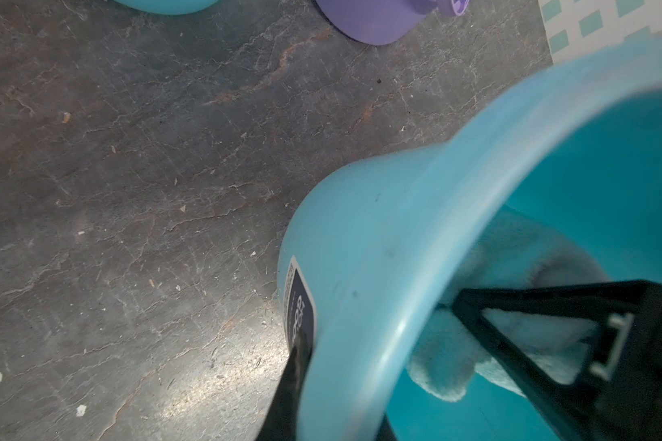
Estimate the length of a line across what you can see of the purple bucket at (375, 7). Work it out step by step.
True size ≈ 15.4 cm
Edge pixels: (322, 10), (464, 10)
Apparent size = 464 − 322 = 142 px
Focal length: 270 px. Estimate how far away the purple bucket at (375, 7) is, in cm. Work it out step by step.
Distance from the camera = focal length × true size / apparent size = 270 × 15.4 / 142 = 29.3 cm
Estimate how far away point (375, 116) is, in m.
0.343
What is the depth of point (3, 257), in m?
0.206
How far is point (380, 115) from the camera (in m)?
0.346
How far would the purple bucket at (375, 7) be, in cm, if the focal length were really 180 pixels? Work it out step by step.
Distance from the camera = focal length × true size / apparent size = 180 × 15.4 / 142 = 19.5 cm
